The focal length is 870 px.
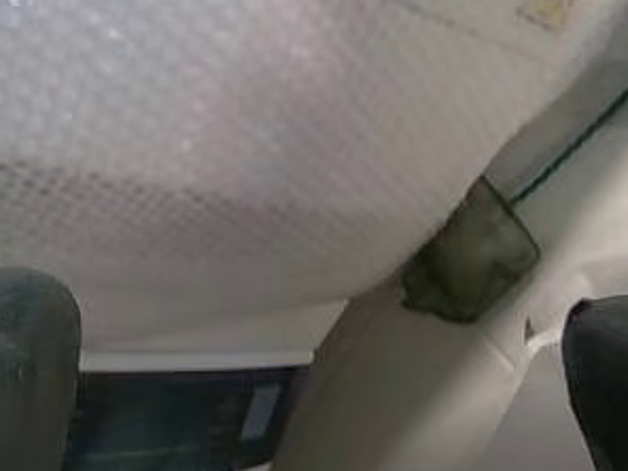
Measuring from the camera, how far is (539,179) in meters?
0.600

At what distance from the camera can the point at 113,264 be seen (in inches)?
14.03

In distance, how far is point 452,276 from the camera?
621mm

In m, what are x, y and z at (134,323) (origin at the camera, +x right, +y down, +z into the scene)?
(-0.084, 0.041, 0.392)

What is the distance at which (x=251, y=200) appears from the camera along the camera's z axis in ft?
1.233

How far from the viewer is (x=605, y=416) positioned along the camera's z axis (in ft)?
0.311

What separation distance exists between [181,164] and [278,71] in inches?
2.09

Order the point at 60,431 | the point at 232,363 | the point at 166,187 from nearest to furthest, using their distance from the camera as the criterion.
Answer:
the point at 60,431
the point at 166,187
the point at 232,363

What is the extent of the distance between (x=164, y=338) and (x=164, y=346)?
0.066ft

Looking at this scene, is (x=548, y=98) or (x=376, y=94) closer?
(x=376, y=94)

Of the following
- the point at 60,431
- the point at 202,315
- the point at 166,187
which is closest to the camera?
the point at 60,431

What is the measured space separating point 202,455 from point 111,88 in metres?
0.308

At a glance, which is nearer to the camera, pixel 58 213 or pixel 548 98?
pixel 58 213

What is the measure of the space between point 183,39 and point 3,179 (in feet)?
0.266

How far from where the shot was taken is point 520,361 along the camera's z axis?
23.41 inches

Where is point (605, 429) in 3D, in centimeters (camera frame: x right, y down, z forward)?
(3.1, 2.1, 9.5)

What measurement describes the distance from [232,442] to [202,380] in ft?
0.234

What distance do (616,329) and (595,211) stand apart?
50.4 cm

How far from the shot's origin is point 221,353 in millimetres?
507

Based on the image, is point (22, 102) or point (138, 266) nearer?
point (22, 102)

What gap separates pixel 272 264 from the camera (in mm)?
424

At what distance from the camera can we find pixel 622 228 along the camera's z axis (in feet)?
1.831

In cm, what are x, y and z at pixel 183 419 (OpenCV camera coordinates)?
(-7.9, 10.9, 50.5)
